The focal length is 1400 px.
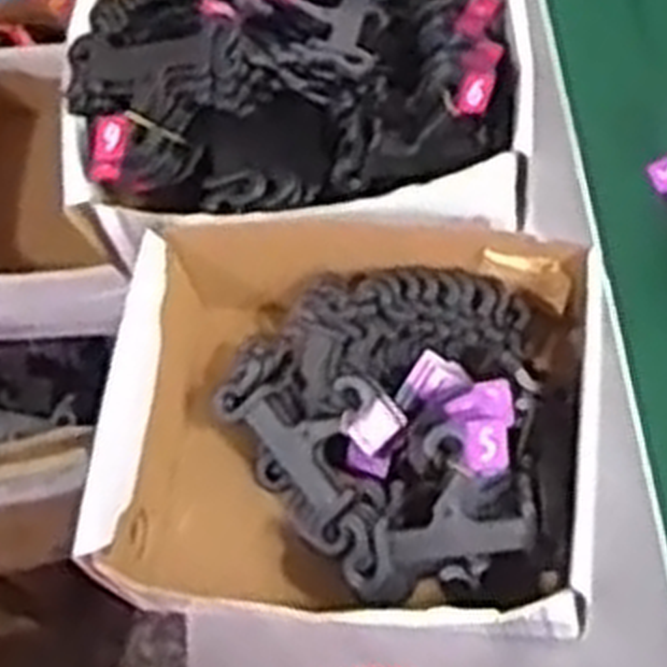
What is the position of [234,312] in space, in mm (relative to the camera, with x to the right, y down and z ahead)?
(-54, -12, 784)

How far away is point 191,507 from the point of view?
0.74 meters

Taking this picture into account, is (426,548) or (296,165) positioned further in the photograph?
(296,165)

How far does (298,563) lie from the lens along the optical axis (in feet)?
2.36

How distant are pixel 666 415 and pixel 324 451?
186 millimetres

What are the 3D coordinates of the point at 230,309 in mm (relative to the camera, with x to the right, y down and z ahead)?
(-56, -14, 784)

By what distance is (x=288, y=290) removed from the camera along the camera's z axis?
772mm

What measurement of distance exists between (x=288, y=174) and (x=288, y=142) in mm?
22

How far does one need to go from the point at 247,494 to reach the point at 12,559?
1.906 ft

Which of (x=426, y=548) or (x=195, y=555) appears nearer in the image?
(x=426, y=548)

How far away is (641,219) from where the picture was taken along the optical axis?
0.78m

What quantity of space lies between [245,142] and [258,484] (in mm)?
178

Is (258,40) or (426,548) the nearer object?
(426,548)

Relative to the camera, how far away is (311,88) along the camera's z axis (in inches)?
27.63

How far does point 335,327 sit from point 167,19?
0.21 m

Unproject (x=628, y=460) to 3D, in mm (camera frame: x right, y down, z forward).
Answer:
(155, 67, 734)

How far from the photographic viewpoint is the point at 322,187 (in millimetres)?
719

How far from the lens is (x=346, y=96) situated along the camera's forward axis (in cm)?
72.4

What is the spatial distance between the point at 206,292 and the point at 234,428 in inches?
3.27

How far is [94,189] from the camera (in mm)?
743

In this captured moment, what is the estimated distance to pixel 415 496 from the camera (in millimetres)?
681
